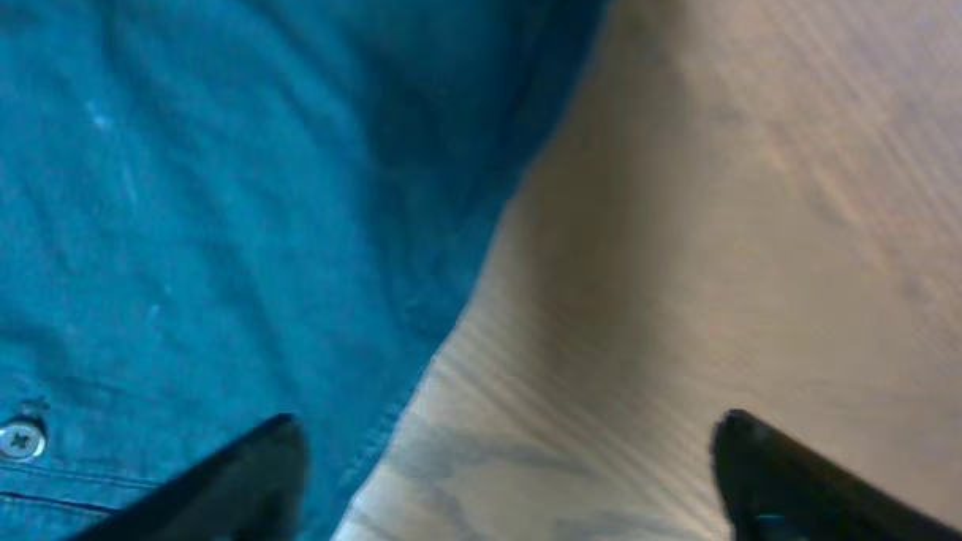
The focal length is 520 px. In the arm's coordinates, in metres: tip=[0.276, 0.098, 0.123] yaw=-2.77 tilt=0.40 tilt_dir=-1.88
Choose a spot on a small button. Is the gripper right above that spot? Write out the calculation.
Small button: pixel (22, 437)
Spot straight below the gripper: (429, 291)
Gap right in the image ≈ -0.155 m
Gap up in the image ≈ -0.051 m
Image right, in the arm's axes = (cos(yaw), sin(yaw)) = (cos(-2.77), sin(-2.77)) = (-0.932, -0.363)
Image up, in the arm's axes = (-sin(yaw), cos(yaw)) = (0.363, -0.932)
Move = gap right × image right + gap up × image up = -0.155 × (-0.932, -0.363) + (-0.051) × (0.363, -0.932) = (0.126, 0.104) m
Target = tip + move = (0.276, 0.098) + (0.126, 0.104) = (0.402, 0.202) m
Length of the move = √(0.126² + 0.104²) = 0.163 m
Lined up (within 0.02 m)? 0.163 ≥ 0.02, so no
